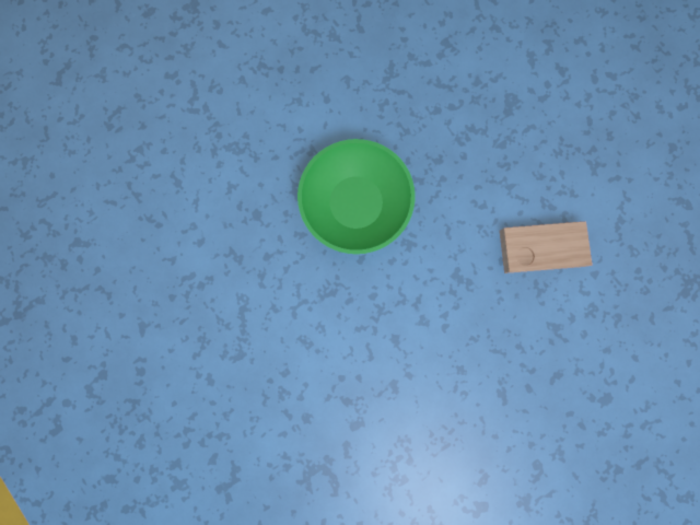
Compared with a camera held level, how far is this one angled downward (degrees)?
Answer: 84
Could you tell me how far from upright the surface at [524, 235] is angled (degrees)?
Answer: 90
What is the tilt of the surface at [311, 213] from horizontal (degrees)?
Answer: 49
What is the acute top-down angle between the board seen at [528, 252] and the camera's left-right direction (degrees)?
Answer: 5
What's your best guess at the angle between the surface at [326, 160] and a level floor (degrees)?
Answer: 50
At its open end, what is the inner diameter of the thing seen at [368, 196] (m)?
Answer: 0.10
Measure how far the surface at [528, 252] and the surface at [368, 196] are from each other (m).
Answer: 0.16
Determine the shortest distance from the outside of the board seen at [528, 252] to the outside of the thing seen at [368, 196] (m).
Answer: 0.09
